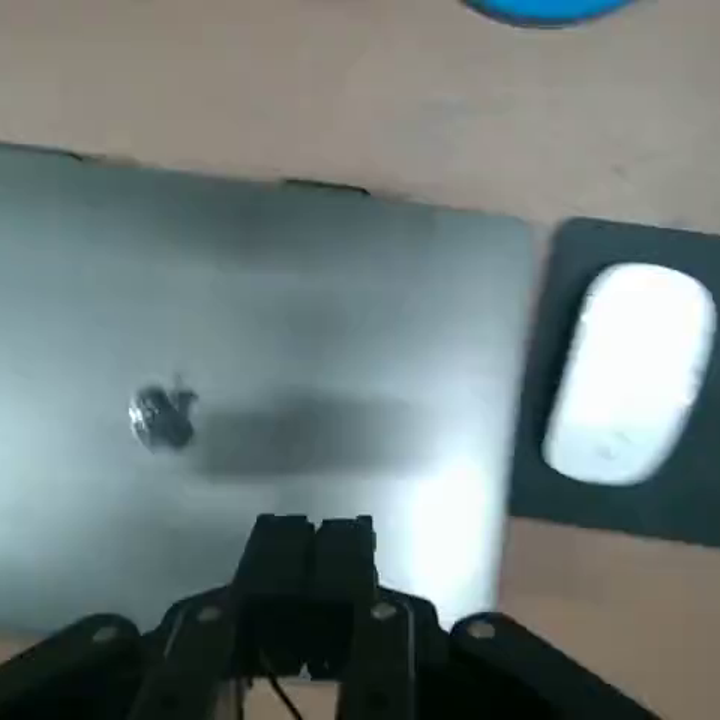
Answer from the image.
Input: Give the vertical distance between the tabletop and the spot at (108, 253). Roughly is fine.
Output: 39 mm
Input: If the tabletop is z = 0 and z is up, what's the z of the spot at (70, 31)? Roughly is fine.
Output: 0 mm
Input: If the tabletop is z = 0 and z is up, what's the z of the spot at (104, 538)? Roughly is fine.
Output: 80 mm
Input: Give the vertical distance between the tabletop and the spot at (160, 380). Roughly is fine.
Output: 56 mm
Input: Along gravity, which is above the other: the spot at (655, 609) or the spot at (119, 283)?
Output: The spot at (119, 283)
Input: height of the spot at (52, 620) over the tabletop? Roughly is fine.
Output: 93 mm
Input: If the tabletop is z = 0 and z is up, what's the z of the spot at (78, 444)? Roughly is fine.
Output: 68 mm
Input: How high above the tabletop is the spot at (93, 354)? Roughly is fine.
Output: 54 mm
